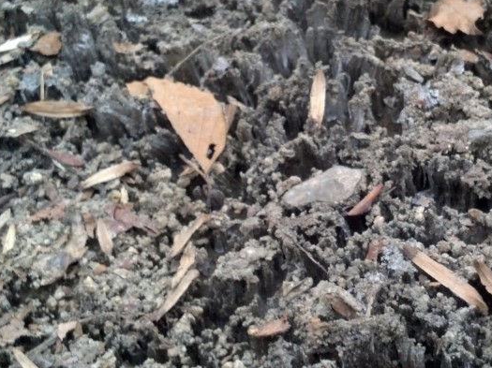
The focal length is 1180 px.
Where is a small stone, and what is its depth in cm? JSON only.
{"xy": [324, 187], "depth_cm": 42.9}
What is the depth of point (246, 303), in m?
0.413
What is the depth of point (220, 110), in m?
0.459
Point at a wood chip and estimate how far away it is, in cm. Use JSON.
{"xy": [446, 278], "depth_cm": 40.0}
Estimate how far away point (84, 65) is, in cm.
48.5
